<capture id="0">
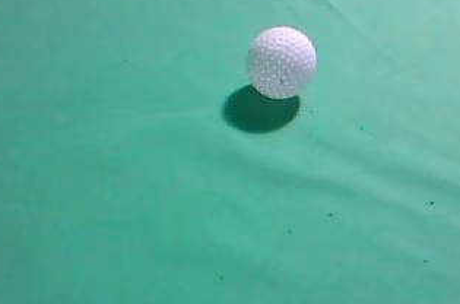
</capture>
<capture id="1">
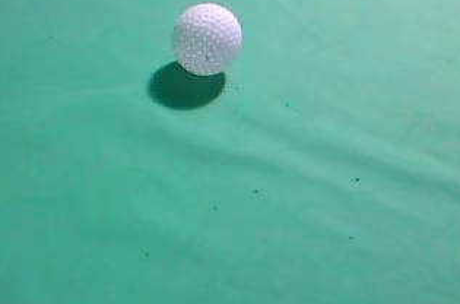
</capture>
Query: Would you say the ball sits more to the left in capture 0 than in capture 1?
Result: no
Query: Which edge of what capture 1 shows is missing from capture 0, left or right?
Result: right
